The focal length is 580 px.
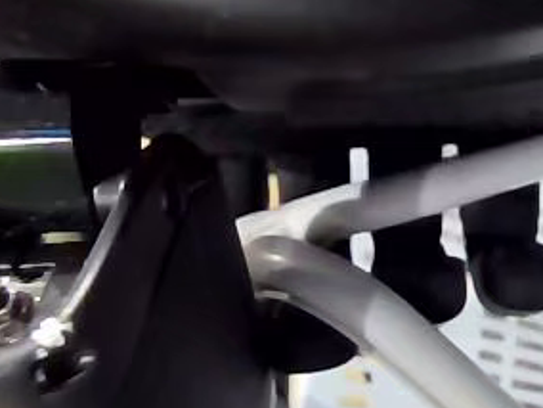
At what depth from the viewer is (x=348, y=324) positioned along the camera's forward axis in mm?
90

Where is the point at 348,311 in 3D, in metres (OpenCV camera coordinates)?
(0.012, 0.017, 0.090)

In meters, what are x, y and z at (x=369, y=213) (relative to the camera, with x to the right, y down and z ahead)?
(0.017, 0.002, 0.096)

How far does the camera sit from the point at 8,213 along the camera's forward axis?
0.206ft

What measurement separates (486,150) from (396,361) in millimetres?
37

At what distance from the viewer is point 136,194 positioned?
0.200 feet

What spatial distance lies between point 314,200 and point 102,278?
1.91 inches

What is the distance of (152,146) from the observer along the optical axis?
0.07 m

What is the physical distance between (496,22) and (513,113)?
0.02 m

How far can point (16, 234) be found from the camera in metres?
0.06

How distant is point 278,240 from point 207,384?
0.03 metres

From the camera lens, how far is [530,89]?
6.6 centimetres

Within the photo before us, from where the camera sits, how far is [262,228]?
0.10 meters

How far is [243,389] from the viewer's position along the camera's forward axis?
80 millimetres

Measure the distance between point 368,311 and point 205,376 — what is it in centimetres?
3.1

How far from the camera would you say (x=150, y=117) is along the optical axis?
0.242 ft

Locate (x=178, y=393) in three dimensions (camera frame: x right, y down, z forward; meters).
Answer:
(-0.010, 0.021, 0.063)
